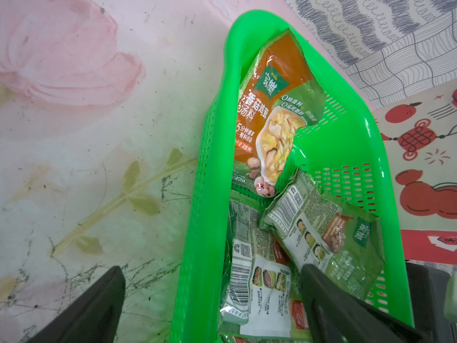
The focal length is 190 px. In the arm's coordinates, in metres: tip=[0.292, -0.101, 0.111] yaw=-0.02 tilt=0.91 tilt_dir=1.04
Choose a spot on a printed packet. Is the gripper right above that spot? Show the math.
Printed packet: at (262, 311)
Going straight down, the gripper lands at: (213, 275)
Gap right in the picture ≈ 0.101 m
Gap up in the picture ≈ -0.051 m
Picture right, in the arm's axes = (cos(yaw), sin(yaw)) = (cos(-0.02), sin(-0.02)) = (1.000, -0.020)
Picture up, in the arm's axes = (-sin(yaw), cos(yaw)) = (0.020, 1.000)
Move = gap right * picture right + gap up * picture up = 0.101 * (1.000, -0.020) + (-0.051) * (0.020, 1.000) = (0.100, -0.053) m
Target = tip + move = (0.292, -0.101) + (0.100, -0.053) = (0.392, -0.154) m
Distance to move = sqrt(0.100^2 + (-0.053)^2) = 0.113 m
Lined up (within 0.02 m)? 0.113 >= 0.02, so no
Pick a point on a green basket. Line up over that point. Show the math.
Green basket: at (346, 159)
Going straight down, the gripper lands at: (213, 275)
Gap right in the picture ≈ 0.246 m
Gap up in the picture ≈ 0.111 m
Picture right, in the arm's axes = (cos(yaw), sin(yaw)) = (cos(-0.02), sin(-0.02)) = (1.000, -0.020)
Picture up, in the arm's axes = (-sin(yaw), cos(yaw)) = (0.020, 1.000)
Move = gap right * picture right + gap up * picture up = 0.246 * (1.000, -0.020) + 0.111 * (0.020, 1.000) = (0.248, 0.106) m
Target = tip + move = (0.292, -0.101) + (0.248, 0.106) = (0.540, 0.005) m
Distance to move = sqrt(0.248^2 + 0.106^2) = 0.270 m
Lined up before the move (within 0.02 m)? 0.270 >= 0.02, so no
